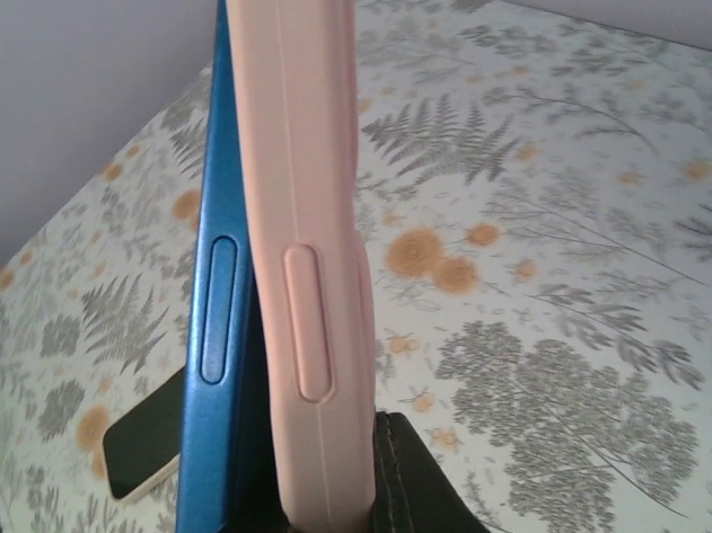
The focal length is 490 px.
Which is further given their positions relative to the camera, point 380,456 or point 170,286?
point 170,286

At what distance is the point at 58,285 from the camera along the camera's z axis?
57.6 centimetres

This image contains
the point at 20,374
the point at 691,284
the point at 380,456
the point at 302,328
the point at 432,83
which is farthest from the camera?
the point at 20,374

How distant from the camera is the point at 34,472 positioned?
44.8cm

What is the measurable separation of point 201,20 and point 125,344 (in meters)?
0.484

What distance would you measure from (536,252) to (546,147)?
0.318ft

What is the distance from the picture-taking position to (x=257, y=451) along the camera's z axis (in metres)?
0.065

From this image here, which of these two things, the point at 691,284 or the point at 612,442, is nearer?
the point at 612,442

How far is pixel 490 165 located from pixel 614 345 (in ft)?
0.573

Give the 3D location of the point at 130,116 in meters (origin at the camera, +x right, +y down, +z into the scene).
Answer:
(-0.333, -0.221, 0.702)

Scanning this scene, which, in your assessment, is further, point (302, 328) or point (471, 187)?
point (471, 187)

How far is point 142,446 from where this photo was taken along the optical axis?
0.399 m

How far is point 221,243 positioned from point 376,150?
419mm

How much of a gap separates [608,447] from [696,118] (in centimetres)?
24.3

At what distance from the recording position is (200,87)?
0.658 meters

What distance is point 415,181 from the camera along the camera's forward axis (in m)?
0.428

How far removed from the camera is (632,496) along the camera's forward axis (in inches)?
10.40

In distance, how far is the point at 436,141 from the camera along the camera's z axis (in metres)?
0.441

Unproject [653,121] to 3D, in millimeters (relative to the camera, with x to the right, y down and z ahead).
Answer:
(221, -108, 365)

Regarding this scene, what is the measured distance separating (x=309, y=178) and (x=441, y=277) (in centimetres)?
33.0

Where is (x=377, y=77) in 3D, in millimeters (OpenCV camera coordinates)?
(22, -201, 517)

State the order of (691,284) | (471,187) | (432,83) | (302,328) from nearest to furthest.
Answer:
(302,328), (691,284), (471,187), (432,83)

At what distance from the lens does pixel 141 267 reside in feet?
1.731
